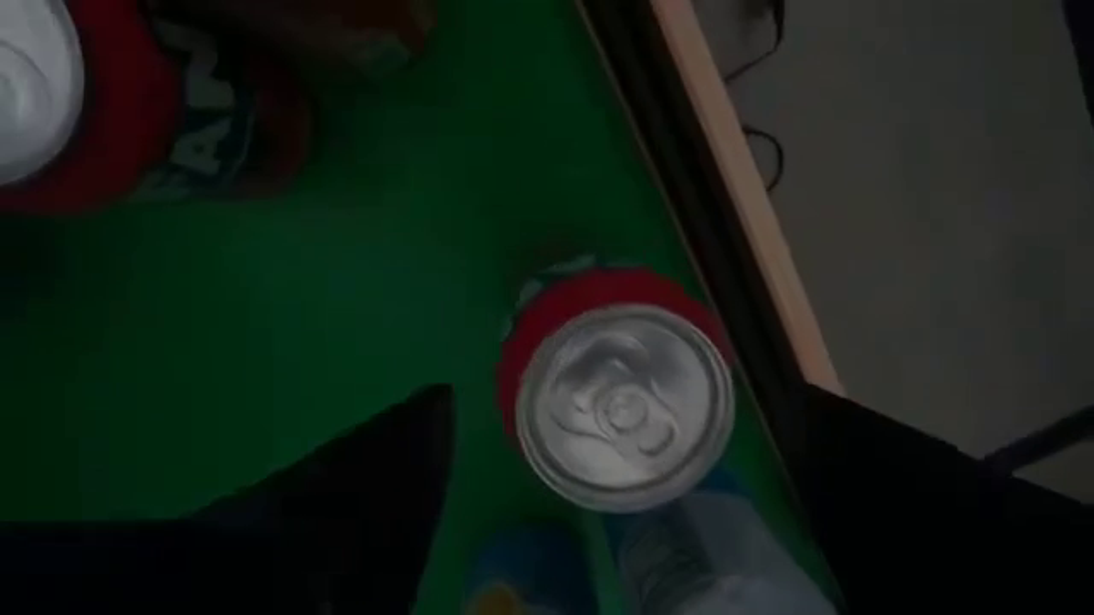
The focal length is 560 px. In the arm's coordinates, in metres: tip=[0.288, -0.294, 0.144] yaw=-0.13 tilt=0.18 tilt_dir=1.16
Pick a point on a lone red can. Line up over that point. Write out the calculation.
Lone red can: at (624, 407)
Spot straight below the gripper: (587, 361)
Gap right in the picture: about 0.010 m
Gap up in the picture: about -0.012 m
Picture right, in the arm's axes = (cos(yaw), sin(yaw)) = (cos(-0.13), sin(-0.13)) = (0.992, -0.130)
Picture up, in the arm's axes = (-sin(yaw), cos(yaw)) = (0.130, 0.992)
Move = gap right * picture right + gap up * picture up = 0.010 * (0.992, -0.130) + (-0.012) * (0.130, 0.992) = (0.008, -0.013) m
New position = tip + move = (0.288, -0.294) + (0.008, -0.013) = (0.296, -0.307) m
Length of the move = sqrt(0.008^2 + (-0.013)^2) = 0.015 m
Lined up before the move (within 0.02 m)? 0.015 < 0.02, so yes
